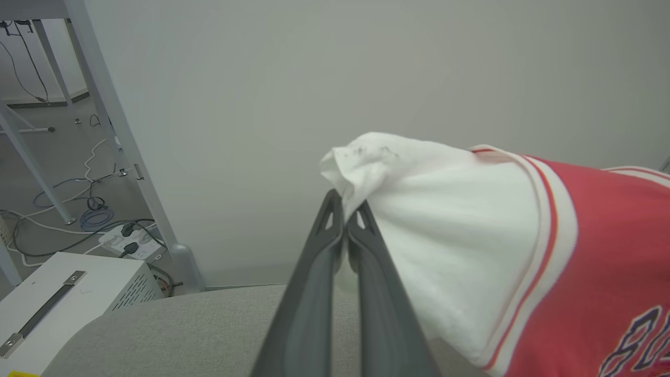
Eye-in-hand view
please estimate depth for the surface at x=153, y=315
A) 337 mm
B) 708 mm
A

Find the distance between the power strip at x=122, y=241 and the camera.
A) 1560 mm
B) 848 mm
B

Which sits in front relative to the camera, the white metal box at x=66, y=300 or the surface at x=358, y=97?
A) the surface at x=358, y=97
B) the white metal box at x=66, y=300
A

